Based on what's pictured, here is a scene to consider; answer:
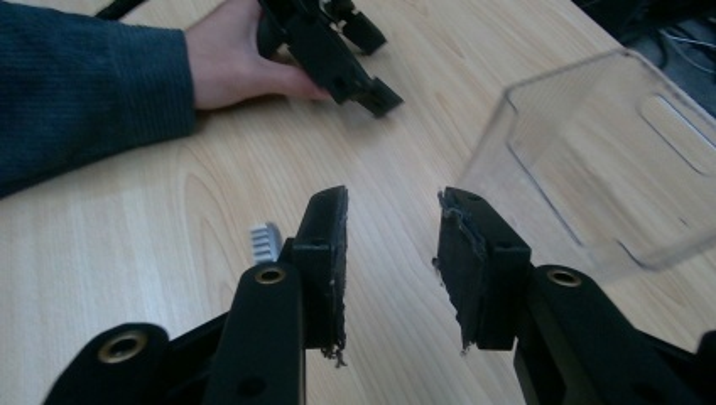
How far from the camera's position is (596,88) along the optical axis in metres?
0.231

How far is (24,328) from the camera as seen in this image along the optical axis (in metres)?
0.207

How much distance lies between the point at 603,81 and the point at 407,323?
0.194 m

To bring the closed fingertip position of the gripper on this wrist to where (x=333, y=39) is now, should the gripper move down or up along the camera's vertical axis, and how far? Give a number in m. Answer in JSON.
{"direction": "up", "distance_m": 0.115}

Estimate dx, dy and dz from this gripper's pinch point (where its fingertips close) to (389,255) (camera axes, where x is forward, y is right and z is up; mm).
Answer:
(142, 13, -31)

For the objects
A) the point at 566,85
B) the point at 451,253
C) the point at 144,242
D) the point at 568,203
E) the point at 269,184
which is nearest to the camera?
the point at 451,253

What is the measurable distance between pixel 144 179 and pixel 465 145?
252 mm

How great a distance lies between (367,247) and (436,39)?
0.819 feet

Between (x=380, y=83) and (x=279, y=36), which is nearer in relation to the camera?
(x=279, y=36)

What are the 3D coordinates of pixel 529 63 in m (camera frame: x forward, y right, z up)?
(0.379, 0.179, 0.144)

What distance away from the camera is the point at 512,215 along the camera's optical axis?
0.218m

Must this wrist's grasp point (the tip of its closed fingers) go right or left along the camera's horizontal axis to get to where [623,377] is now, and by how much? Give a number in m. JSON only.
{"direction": "right", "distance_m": 0.027}

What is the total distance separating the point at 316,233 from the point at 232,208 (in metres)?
0.197

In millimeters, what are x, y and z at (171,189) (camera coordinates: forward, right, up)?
(261, -133, 9)

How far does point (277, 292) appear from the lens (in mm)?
66

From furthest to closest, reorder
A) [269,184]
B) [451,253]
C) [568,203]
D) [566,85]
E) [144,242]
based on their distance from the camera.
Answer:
[568,203], [269,184], [144,242], [566,85], [451,253]

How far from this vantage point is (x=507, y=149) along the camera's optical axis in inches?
7.97

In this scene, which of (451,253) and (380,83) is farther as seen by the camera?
(380,83)

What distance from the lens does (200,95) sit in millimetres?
260

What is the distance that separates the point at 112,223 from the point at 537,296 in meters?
0.264

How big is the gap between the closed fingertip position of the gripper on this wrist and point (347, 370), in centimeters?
13.9

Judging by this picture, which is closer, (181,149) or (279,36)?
(279,36)

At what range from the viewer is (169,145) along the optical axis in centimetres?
27.9

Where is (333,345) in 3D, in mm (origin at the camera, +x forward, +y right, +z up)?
(81, -5, -31)

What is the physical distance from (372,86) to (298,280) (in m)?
0.229

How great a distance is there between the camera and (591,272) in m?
0.175

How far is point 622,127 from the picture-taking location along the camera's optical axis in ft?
0.743
